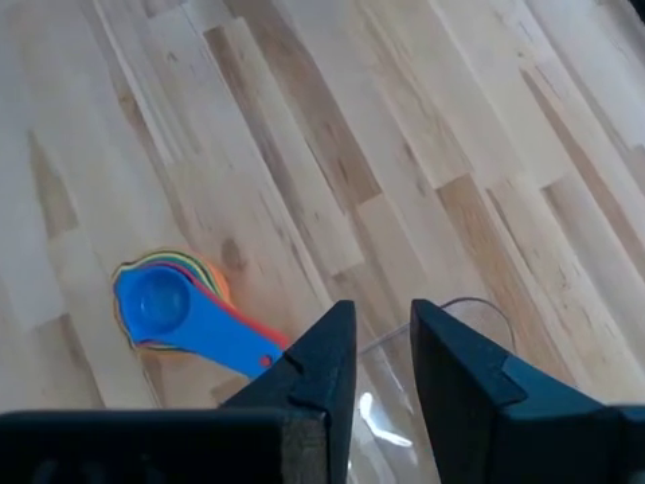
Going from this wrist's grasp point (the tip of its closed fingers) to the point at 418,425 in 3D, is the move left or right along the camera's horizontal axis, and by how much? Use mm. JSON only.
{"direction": "right", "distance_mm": 68}

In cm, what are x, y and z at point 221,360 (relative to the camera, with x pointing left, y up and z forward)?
(7.5, -8.8, 32.6)

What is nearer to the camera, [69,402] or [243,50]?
[69,402]

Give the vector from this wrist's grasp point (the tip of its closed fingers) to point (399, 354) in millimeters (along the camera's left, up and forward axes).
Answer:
(-53, -82, 278)

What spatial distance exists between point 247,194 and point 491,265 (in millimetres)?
238

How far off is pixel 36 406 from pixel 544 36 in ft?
1.96

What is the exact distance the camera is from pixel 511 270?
392mm

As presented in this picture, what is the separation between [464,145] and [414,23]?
0.14 meters

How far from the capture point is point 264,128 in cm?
42.7

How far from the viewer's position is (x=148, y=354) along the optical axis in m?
0.40

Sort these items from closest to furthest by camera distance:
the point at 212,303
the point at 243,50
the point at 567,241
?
the point at 212,303, the point at 567,241, the point at 243,50

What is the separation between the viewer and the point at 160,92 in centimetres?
43.9

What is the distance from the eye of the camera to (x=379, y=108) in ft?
1.39

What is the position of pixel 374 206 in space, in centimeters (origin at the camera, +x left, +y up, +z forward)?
(-4.9, 3.4, 40.9)

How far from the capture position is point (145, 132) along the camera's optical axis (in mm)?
433

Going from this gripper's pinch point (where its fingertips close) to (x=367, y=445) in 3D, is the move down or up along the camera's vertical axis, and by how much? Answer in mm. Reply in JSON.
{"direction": "down", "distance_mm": 159}

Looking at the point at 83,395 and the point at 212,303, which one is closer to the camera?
the point at 212,303

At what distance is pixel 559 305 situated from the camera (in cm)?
38.5

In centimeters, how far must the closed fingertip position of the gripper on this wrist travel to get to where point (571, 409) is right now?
5.5

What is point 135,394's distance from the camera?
1.290ft

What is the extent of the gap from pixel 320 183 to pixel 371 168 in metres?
0.05

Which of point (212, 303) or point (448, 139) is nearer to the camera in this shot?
point (212, 303)

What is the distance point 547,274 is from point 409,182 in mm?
155

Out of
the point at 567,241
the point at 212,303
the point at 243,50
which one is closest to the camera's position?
the point at 212,303

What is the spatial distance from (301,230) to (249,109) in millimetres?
132

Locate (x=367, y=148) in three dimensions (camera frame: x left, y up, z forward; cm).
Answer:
(-4.4, 9.0, 41.8)

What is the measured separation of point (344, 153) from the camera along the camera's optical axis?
1.374ft
